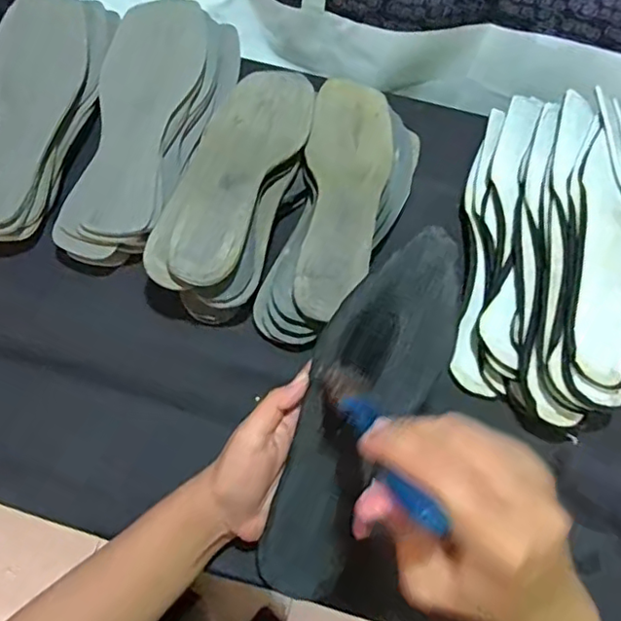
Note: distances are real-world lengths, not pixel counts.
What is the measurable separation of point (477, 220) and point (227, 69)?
0.280 metres

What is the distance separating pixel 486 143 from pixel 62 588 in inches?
19.71

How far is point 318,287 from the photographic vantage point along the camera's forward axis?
45.9 centimetres

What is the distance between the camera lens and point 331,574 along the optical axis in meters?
0.412

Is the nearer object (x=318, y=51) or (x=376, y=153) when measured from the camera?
(x=376, y=153)

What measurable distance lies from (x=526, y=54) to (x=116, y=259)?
60.9cm

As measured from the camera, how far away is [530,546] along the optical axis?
243 mm

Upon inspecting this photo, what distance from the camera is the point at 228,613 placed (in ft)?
4.089

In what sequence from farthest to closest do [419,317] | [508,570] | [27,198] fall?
[27,198]
[419,317]
[508,570]

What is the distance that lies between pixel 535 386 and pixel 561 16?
49.2 centimetres

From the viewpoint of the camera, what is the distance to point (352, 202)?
0.493 m

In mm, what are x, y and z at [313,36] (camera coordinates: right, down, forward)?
(4, -370, 747)

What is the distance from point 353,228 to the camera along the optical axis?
18.92 inches

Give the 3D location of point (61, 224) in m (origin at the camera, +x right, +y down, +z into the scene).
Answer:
(-0.210, -0.074, 0.471)

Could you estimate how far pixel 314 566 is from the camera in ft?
1.348

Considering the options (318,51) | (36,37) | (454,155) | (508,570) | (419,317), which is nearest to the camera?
(508,570)

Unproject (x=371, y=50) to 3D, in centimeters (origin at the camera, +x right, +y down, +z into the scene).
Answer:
(7.9, -34.2, 73.4)

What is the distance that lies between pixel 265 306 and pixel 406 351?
0.469 ft

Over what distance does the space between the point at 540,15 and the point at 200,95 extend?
0.448 m

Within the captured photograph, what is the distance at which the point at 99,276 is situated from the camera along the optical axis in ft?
1.647

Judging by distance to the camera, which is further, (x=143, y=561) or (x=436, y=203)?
(x=436, y=203)

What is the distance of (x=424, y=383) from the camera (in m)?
0.394

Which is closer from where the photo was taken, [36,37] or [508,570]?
[508,570]
